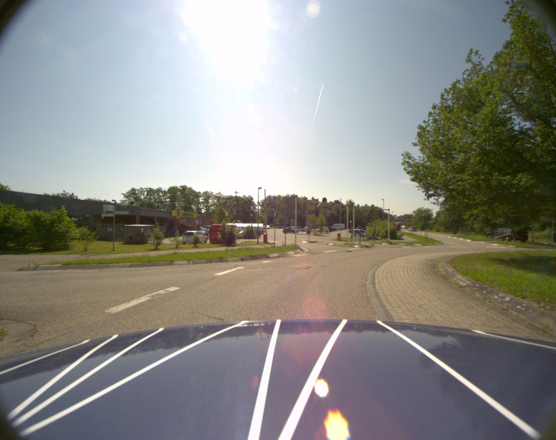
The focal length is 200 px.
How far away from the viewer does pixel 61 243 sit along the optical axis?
14278 millimetres

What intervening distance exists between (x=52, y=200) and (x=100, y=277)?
30775mm

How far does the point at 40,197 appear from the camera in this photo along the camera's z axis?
25774mm

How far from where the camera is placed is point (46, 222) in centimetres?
1371

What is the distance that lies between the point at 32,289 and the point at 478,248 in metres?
28.5

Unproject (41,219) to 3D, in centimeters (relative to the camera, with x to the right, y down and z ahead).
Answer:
(-1665, -20, 1366)

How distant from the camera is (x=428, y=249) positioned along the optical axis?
1702 cm

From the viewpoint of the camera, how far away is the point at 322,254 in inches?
509

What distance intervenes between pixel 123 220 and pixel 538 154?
41568 millimetres

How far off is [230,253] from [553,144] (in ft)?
44.6

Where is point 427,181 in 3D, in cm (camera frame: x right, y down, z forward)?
(752, -205, 990)

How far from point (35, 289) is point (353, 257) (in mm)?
12631

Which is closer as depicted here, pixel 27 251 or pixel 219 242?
pixel 27 251

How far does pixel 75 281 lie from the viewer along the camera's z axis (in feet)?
20.4

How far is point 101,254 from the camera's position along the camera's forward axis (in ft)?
41.0

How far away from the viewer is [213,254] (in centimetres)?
1201

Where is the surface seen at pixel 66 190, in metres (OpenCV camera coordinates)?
(-77.11, -11.28, 70.76)

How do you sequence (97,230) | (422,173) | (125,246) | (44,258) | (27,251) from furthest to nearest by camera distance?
1. (97,230)
2. (125,246)
3. (27,251)
4. (44,258)
5. (422,173)

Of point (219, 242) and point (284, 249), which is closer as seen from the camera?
point (284, 249)

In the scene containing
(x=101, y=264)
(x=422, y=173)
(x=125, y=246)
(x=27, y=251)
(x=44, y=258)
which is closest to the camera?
(x=101, y=264)

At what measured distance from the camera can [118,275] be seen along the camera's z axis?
7052 millimetres

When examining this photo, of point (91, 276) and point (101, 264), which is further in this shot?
point (101, 264)

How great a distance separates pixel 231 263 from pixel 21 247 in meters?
15.9
